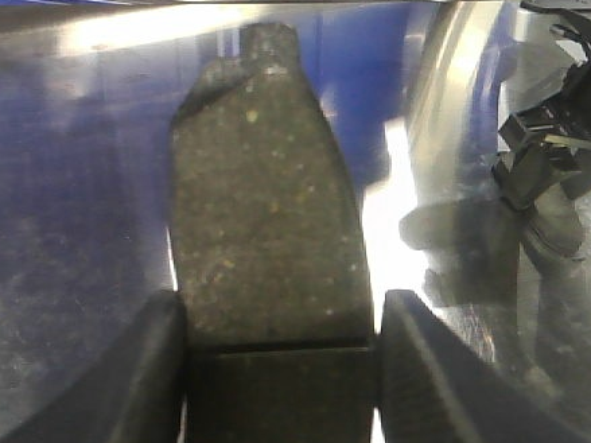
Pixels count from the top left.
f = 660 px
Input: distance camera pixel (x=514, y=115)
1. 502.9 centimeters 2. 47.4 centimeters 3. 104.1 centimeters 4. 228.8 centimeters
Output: 2.
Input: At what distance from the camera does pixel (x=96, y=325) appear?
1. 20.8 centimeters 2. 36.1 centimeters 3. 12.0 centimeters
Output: 2.
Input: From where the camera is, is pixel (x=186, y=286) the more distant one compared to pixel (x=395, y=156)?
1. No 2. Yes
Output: 1.
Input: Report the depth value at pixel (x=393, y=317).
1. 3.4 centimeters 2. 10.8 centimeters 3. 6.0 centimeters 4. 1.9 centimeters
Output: 2.
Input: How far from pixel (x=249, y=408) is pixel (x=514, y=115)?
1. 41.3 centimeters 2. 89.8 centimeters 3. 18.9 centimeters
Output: 1.
